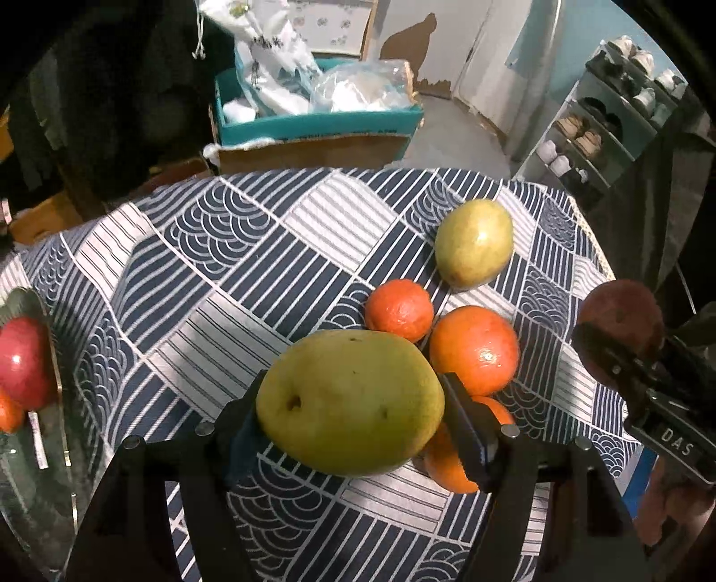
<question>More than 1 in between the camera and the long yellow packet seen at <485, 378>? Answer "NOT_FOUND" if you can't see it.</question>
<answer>NOT_FOUND</answer>
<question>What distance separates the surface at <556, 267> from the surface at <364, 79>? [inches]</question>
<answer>16.7 in</answer>
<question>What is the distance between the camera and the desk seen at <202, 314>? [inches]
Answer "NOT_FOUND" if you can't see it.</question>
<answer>6.4 in</answer>
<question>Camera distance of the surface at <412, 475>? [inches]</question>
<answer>6.2 in</answer>
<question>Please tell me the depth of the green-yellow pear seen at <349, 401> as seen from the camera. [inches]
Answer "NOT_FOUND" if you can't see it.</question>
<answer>2.9 in</answer>
